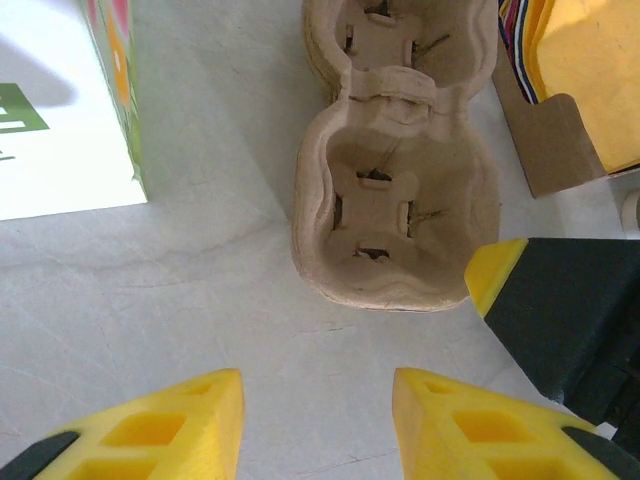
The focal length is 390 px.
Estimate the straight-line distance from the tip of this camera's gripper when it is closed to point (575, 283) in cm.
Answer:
9.8

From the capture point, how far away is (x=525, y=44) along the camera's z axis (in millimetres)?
269

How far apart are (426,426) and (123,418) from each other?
0.053 meters

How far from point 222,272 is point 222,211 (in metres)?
0.035

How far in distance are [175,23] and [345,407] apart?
0.831ft

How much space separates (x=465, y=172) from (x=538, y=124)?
0.112 metres

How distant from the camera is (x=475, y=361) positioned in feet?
0.884

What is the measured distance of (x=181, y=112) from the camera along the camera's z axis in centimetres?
22.8

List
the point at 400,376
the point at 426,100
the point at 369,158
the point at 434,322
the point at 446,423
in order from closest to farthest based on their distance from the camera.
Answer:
the point at 446,423 → the point at 400,376 → the point at 426,100 → the point at 369,158 → the point at 434,322

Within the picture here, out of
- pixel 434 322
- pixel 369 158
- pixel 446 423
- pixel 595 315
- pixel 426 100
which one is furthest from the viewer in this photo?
pixel 434 322

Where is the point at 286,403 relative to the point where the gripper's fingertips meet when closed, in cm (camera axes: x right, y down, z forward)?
(-1.7, 5.9, 13.5)

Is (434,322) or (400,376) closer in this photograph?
(400,376)

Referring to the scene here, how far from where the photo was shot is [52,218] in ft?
0.665

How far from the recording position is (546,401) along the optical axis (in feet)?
0.930

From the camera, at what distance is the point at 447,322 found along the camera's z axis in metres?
0.266

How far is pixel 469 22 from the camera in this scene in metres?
0.211

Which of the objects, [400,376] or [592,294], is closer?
[400,376]

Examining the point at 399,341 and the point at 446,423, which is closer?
the point at 446,423

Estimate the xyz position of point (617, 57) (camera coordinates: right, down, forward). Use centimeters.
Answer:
(22.9, -13.9, 29.3)

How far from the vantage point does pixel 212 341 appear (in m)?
0.220

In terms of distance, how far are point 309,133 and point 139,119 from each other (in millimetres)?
103

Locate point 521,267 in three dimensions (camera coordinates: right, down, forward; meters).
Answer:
(0.078, 0.010, 0.146)

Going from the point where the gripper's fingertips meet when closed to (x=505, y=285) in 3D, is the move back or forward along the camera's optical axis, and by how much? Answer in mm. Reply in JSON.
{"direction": "forward", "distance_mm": 56}

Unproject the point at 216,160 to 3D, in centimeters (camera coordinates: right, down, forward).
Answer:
(-5.8, -4.8, 23.1)

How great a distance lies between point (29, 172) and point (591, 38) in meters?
0.360

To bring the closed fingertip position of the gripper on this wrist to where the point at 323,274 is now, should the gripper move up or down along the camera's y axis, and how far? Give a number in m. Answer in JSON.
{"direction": "up", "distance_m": 0.020}

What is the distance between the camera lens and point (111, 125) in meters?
0.106
